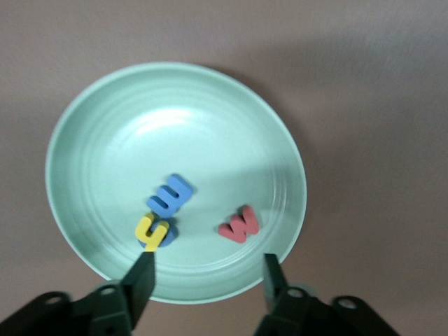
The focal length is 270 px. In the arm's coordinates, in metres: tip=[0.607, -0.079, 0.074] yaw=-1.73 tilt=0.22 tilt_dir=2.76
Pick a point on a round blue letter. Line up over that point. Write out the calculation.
Round blue letter: pixel (167, 237)
Where the gripper would land: (217, 218)
Gap right in the picture ≈ -0.045 m
Gap up in the picture ≈ -0.016 m
Picture right, in the arm's axes = (cos(yaw), sin(yaw)) = (cos(-1.73), sin(-1.73)) = (-0.159, -0.987)
Picture up, in the arm's axes = (-sin(yaw), cos(yaw)) = (0.987, -0.159)
Move = gap right * picture right + gap up * picture up = -0.045 * (-0.159, -0.987) + (-0.016) * (0.987, -0.159) = (-0.009, 0.047) m
Target = tip + move = (0.607, -0.079) + (-0.009, 0.047) = (0.598, -0.032) m
Length of the move = sqrt((-0.009)^2 + 0.047^2) = 0.048 m
Lined up before moving (within 0.02 m)? 0.048 >= 0.02, so no
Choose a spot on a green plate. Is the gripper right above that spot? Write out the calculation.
Green plate: pixel (176, 126)
Where the gripper would land: (217, 218)
Gap right in the picture ≈ -0.031 m
Gap up in the picture ≈ 0.080 m
Picture right, in the arm's axes = (cos(yaw), sin(yaw)) = (cos(-1.73), sin(-1.73)) = (-0.159, -0.987)
Picture up, in the arm's axes = (-sin(yaw), cos(yaw)) = (0.987, -0.159)
Move = gap right * picture right + gap up * picture up = -0.031 * (-0.159, -0.987) + 0.080 * (0.987, -0.159) = (0.084, 0.018) m
Target = tip + move = (0.607, -0.079) + (0.084, 0.018) = (0.691, -0.061) m
Length of the move = sqrt(0.084^2 + 0.018^2) = 0.086 m
Lined up (within 0.02 m)? 0.086 >= 0.02, so no
